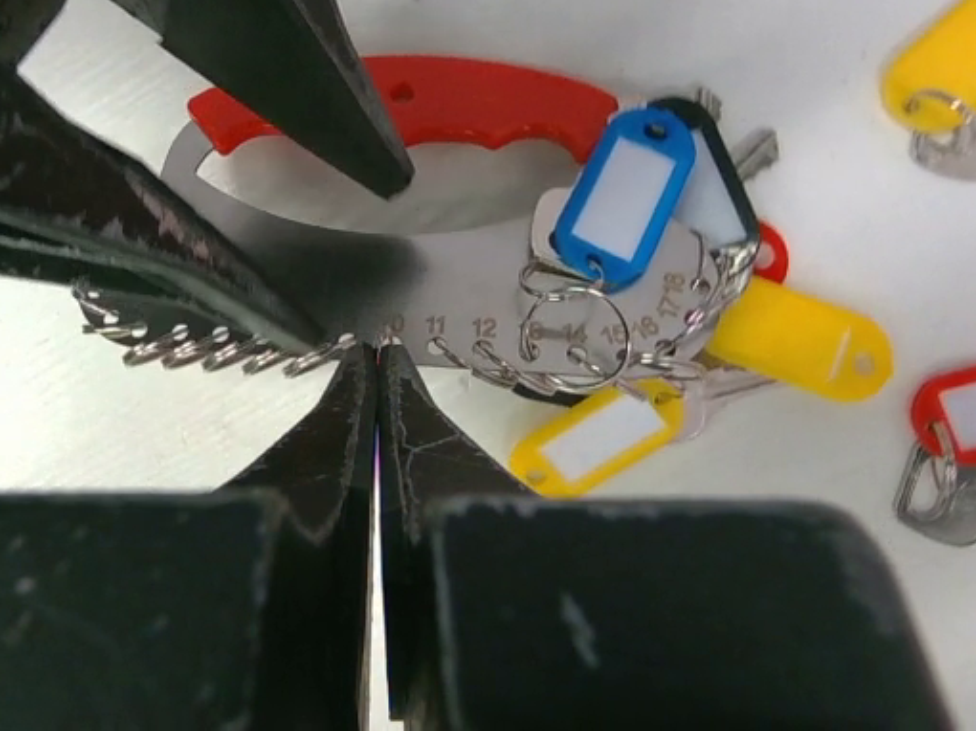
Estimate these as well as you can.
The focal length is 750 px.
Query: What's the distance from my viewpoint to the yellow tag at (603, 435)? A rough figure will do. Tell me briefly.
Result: Roughly 0.18 meters from the viewpoint.
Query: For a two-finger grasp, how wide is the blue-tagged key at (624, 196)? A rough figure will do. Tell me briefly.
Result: About 0.02 meters.
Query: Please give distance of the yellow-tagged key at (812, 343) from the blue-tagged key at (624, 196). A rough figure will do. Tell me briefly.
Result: Around 0.06 meters, point to point.
